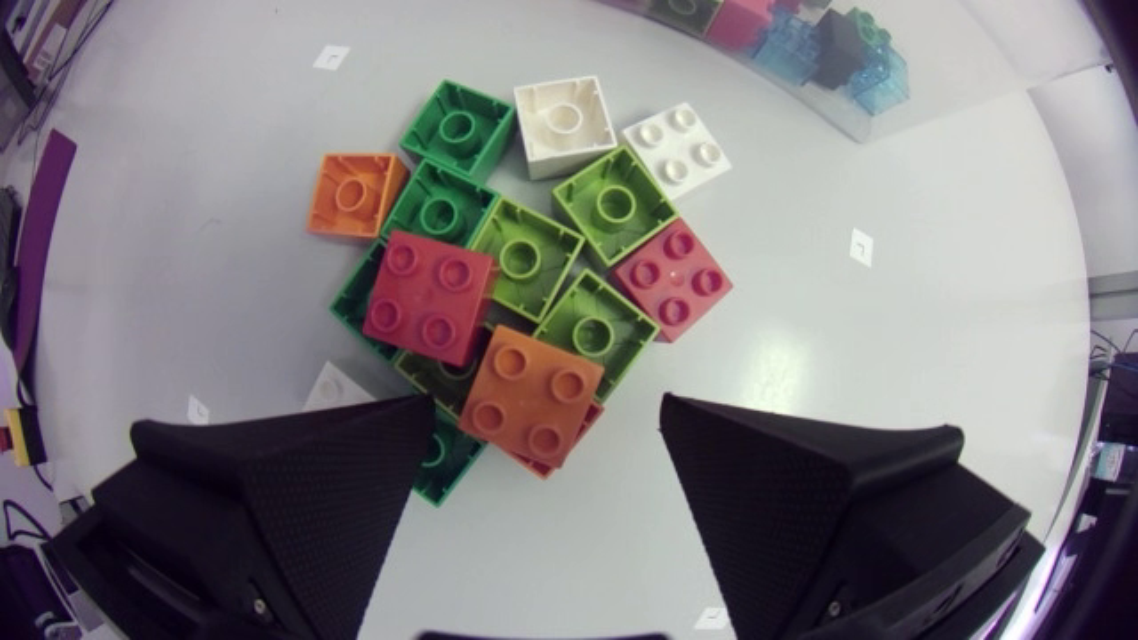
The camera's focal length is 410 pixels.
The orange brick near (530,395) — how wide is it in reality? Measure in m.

0.032m

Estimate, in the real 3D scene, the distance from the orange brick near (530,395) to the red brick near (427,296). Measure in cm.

3.9cm

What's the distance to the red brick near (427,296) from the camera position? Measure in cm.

10.7cm

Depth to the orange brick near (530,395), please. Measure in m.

0.105m

